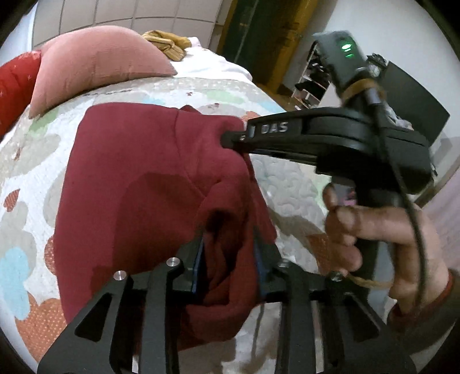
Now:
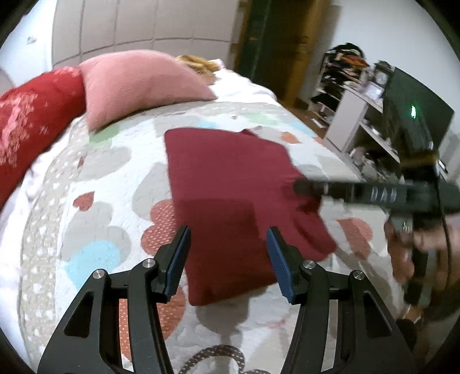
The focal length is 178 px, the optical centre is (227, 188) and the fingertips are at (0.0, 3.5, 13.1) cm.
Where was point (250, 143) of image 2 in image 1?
[189, 120]
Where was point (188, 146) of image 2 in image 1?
[107, 125]
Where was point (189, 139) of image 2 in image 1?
[111, 116]
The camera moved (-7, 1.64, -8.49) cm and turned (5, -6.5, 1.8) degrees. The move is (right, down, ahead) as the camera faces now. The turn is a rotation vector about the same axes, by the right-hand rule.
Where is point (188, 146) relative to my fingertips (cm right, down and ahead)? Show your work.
Match in image 1: (107, 125)
Lens distortion: too large to triangulate
Depth by eye ≈ 25.6 cm
Right of the camera ≈ -5.9 cm
Down from the camera ≈ -6.2 cm
From the fingertips = (right, down, depth) − fingertips = (-5.9, -6.2, 25.6) − (0.0, 3.5, 13.1) = (-5.9, -9.7, 12.5) cm
Would closing now pinch that exact spot? no
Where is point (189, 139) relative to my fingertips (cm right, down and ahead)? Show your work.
Match in image 1: (111, 116)
Lens distortion: too large to triangulate
Depth by eye ≈ 26.4 cm
Right of the camera ≈ -6.0 cm
Down from the camera ≈ -7.6 cm
From the fingertips = (right, down, depth) − fingertips = (-6.0, -7.6, 26.4) − (0.0, 3.5, 13.1) = (-6.0, -11.1, 13.3) cm
Would closing now pinch that exact spot? no
